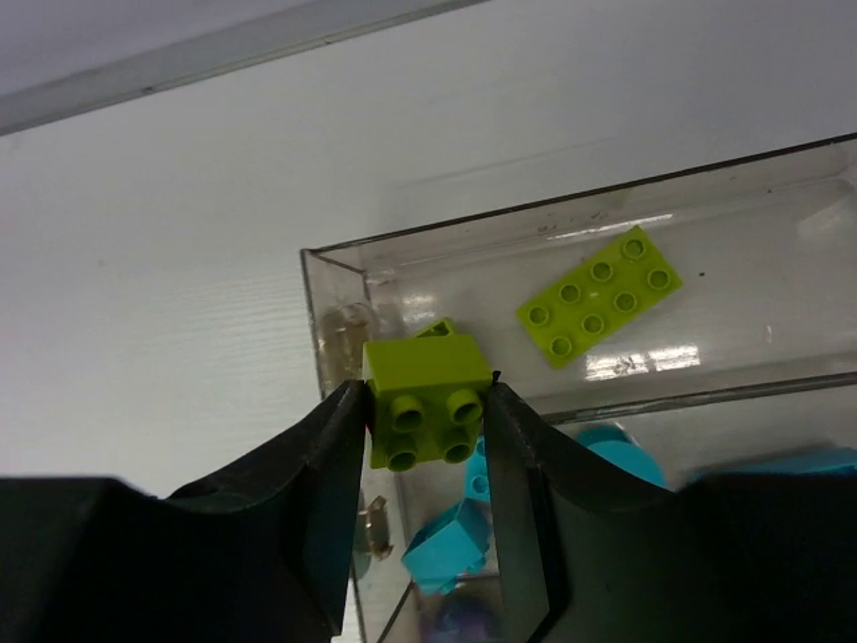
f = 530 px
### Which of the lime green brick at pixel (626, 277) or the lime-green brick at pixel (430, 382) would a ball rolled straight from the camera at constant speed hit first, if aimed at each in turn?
The lime-green brick

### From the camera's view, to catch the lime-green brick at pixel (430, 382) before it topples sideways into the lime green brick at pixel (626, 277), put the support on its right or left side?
Right

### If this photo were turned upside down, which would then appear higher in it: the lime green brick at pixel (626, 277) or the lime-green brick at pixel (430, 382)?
The lime-green brick

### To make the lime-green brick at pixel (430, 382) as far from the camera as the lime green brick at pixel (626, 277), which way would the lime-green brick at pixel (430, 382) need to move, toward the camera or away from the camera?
Away from the camera

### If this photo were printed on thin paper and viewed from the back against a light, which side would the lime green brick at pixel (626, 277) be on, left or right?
Left

